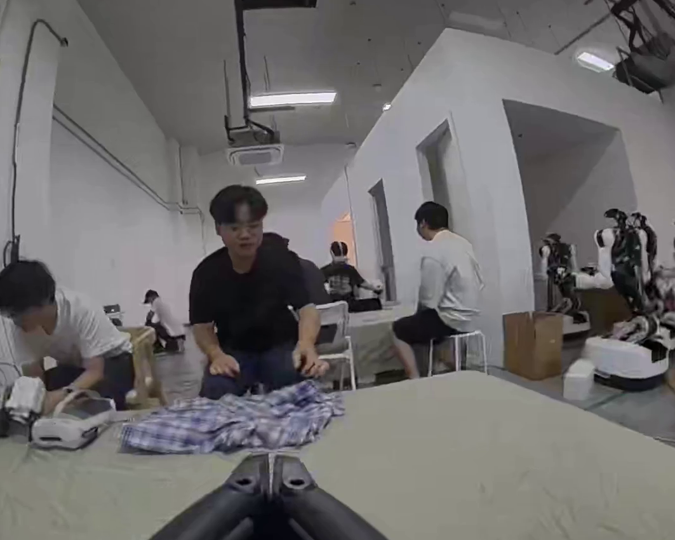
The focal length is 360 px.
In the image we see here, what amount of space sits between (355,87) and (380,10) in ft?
8.647

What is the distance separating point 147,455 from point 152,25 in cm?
645.8

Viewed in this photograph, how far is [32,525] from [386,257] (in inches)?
234.21

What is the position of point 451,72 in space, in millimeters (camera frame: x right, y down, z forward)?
(1138, -1870, 3067)

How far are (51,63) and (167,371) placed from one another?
11.844 feet

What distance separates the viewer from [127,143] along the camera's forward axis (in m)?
5.758

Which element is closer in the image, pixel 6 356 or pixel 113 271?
pixel 6 356

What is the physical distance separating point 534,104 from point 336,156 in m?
6.511

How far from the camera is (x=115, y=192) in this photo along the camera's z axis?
506.8 centimetres

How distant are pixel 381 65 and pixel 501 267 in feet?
20.123

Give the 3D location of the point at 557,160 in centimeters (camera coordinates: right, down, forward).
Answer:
(319.0, -161.4, 454.0)

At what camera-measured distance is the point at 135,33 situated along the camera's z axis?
459.6 centimetres

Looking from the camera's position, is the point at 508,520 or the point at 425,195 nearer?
the point at 508,520

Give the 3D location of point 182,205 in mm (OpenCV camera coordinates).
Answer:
(-3982, -1771, 8784)

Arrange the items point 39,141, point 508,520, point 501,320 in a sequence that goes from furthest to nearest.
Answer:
1. point 501,320
2. point 39,141
3. point 508,520

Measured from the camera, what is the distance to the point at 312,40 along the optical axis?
607.9 cm

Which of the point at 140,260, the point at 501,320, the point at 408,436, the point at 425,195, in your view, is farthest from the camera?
the point at 140,260

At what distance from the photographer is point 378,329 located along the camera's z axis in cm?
274.4

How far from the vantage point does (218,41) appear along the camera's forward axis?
5491mm

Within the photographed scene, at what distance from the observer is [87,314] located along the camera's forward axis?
114.2 centimetres

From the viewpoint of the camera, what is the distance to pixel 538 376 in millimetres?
2401

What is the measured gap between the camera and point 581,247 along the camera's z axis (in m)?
4.282

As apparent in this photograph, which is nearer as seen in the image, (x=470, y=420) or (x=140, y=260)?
(x=470, y=420)
